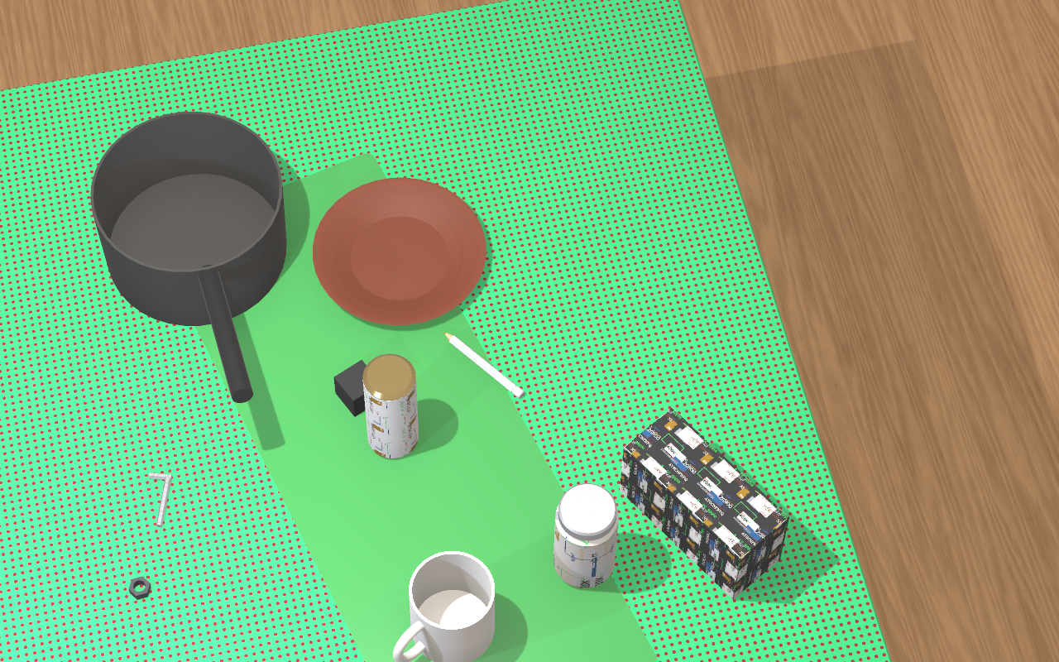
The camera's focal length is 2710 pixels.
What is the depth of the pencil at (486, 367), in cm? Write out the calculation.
Physical size ≈ 11.0 cm
Opposite edges: (444, 333), (522, 395)
Apparent size = √((522 - 444)² + (395 - 333)²) = 100 px
Depth = focal length × physical size / apparent size = 2710 × 11.0 / 100 = 298.1 cm
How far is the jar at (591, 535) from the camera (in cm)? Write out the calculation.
Physical size ≈ 6.1 cm
Opposite edges: (554, 533), (616, 537)
Apparent size = √((616 - 554)² + (537 - 533)²) = 62 px
Depth = focal length × physical size / apparent size = 2710 × 6.1 / 62 = 266.6 cm
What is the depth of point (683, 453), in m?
2.70
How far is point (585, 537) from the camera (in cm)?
262.6
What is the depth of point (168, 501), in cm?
277.0
